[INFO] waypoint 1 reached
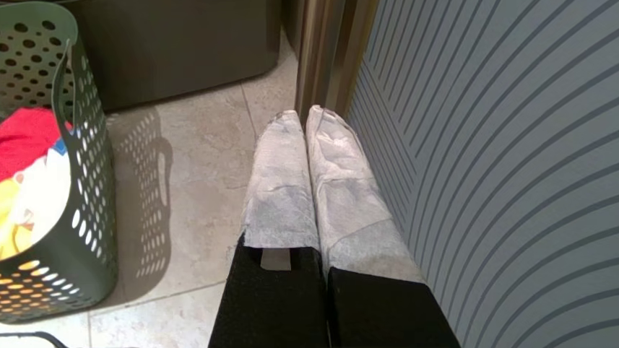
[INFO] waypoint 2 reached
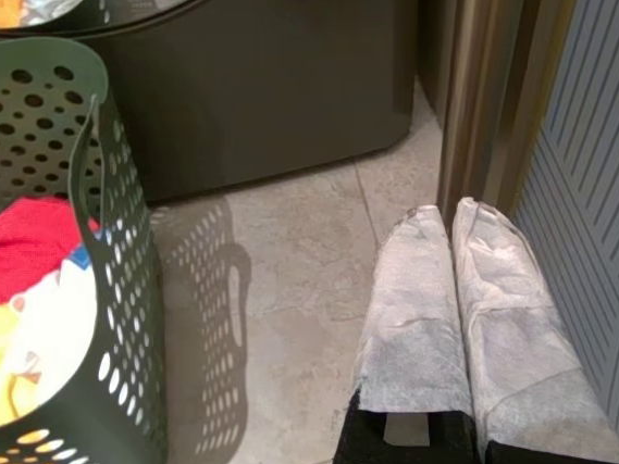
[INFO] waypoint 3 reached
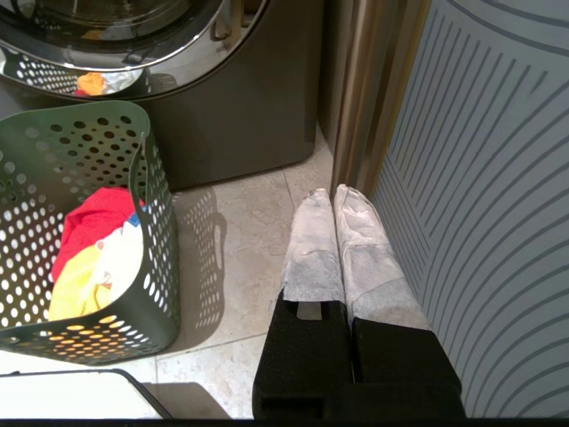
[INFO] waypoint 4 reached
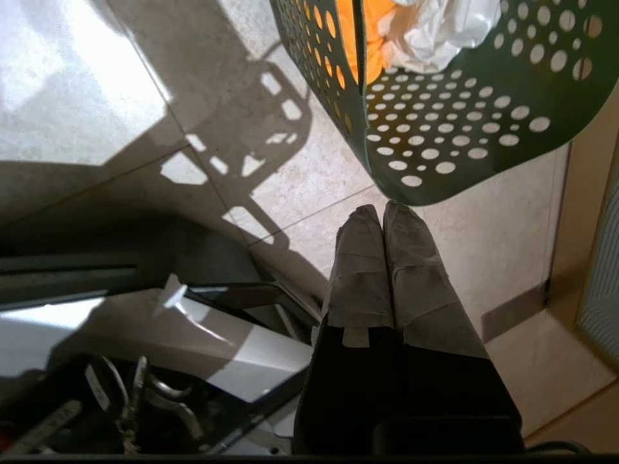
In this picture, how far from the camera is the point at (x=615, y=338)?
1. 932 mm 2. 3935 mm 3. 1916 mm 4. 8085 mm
1
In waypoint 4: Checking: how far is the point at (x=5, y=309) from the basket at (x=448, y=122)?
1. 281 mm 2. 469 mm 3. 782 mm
2
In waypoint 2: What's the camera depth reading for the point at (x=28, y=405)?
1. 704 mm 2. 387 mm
1
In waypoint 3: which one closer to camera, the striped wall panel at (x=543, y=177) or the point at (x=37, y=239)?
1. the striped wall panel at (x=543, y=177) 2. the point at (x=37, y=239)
1
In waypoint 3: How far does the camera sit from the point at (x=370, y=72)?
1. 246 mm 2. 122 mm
1
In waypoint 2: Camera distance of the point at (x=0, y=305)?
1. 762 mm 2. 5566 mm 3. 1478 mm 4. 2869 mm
1
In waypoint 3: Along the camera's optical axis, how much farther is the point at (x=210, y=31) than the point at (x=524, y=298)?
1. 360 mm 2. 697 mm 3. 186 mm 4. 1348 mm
1
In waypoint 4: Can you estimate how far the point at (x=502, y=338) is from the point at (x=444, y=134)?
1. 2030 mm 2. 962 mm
2
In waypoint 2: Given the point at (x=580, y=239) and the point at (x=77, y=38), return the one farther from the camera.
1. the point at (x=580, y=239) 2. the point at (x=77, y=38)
2
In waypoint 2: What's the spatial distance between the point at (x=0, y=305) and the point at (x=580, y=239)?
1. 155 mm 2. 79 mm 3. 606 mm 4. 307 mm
3
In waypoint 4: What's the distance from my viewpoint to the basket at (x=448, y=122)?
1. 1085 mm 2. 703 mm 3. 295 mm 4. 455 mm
4
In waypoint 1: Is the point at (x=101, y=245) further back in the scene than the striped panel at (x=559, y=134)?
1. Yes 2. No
1
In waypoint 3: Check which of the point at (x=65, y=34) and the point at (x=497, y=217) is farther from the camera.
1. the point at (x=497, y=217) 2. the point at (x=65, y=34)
2
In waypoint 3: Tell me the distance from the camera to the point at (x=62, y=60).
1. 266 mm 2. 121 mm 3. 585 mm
3
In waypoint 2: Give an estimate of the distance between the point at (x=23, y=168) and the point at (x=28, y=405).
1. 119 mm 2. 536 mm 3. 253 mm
3
